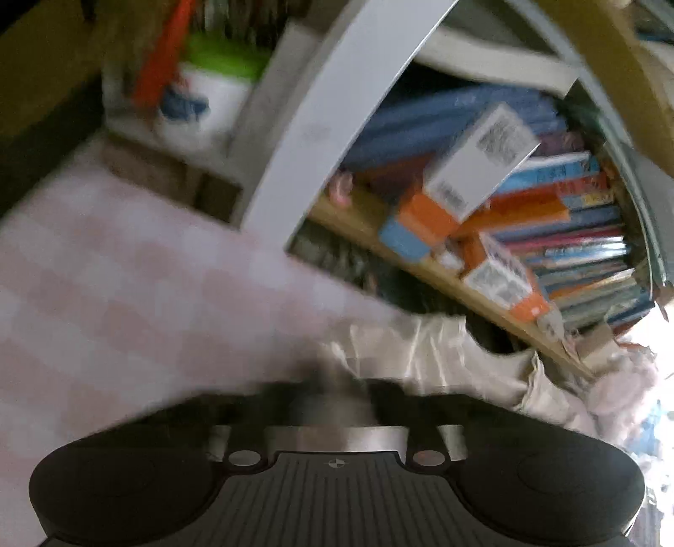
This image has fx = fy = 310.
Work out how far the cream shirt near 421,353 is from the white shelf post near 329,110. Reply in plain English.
The distance separating the cream shirt near 421,353 and the white shelf post near 329,110 is roughly 20.3 cm.
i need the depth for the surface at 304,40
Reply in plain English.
The distance between the camera and the surface at 304,40 comes out to 18.2 cm.
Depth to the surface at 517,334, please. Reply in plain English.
In this image, the depth of the surface at 517,334 is roughly 33.5 cm.
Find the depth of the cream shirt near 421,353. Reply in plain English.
The range from the camera to the cream shirt near 421,353 is 26.1 cm.
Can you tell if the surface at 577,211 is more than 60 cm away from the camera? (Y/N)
N
